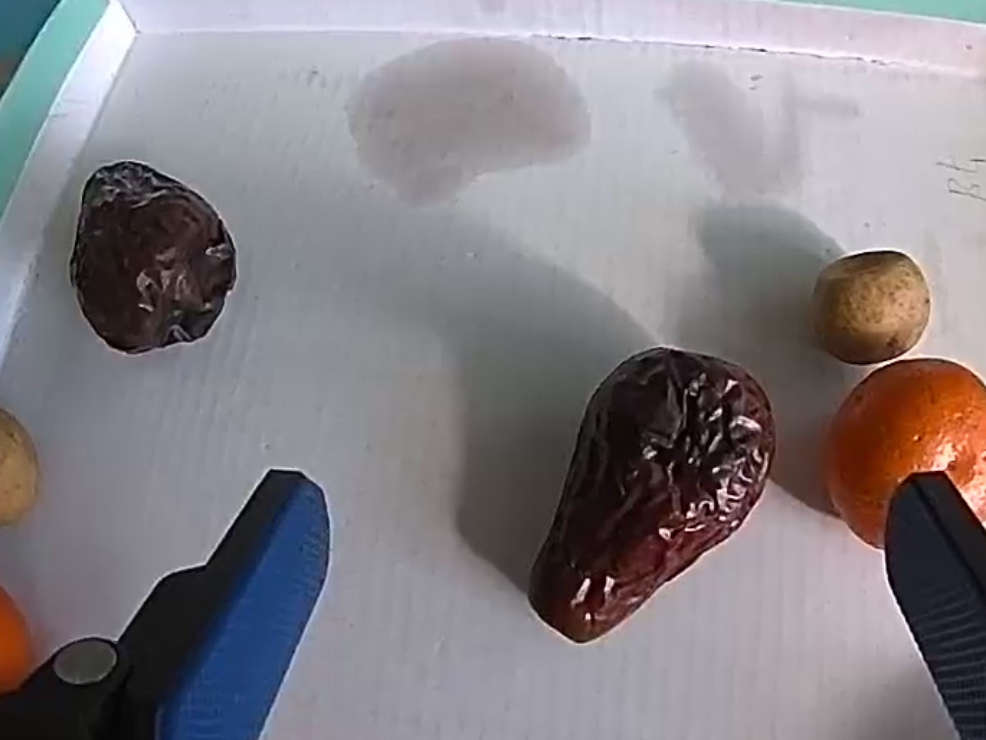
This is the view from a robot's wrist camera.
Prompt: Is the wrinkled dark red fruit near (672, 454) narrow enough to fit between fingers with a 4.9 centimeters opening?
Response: yes

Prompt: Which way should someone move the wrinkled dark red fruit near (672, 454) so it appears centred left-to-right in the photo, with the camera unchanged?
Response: left

